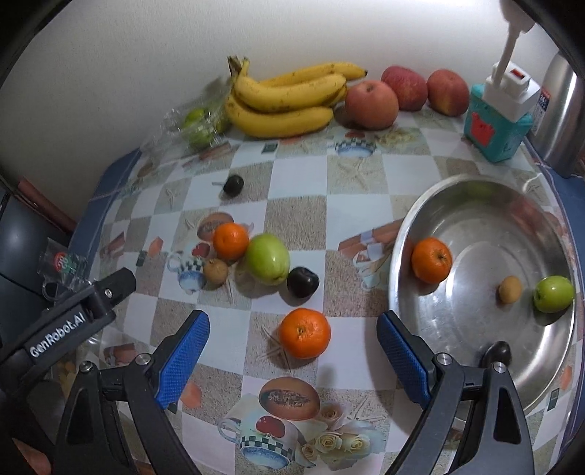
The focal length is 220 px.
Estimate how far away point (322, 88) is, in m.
0.23
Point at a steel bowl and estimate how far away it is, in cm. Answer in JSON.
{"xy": [470, 319], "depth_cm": 14.0}
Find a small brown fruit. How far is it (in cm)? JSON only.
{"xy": [216, 269], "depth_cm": 20.2}
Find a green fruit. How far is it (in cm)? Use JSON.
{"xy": [267, 254], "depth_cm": 17.9}
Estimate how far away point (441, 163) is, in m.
0.20
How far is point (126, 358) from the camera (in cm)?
21.1
